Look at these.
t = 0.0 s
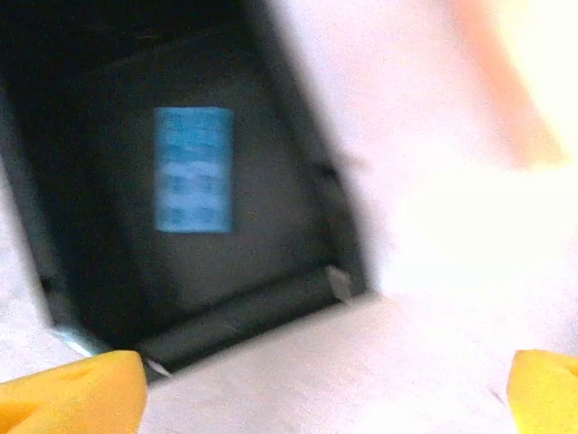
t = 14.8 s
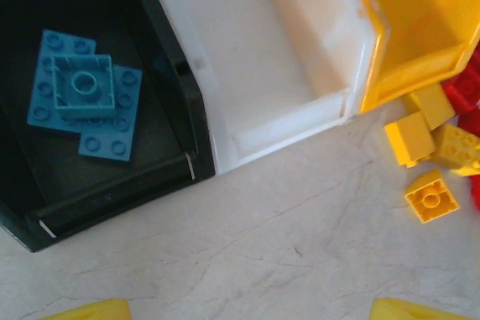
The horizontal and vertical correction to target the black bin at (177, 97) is 4 cm to the left and 4 cm up.
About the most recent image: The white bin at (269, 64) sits 27 cm from the camera.
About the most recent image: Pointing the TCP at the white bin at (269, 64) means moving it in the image up.
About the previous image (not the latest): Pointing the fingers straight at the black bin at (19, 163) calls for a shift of 12 cm to the left and 2 cm up.
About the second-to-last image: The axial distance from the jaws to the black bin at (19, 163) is 9 cm.
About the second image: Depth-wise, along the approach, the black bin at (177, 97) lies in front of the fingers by 13 cm.
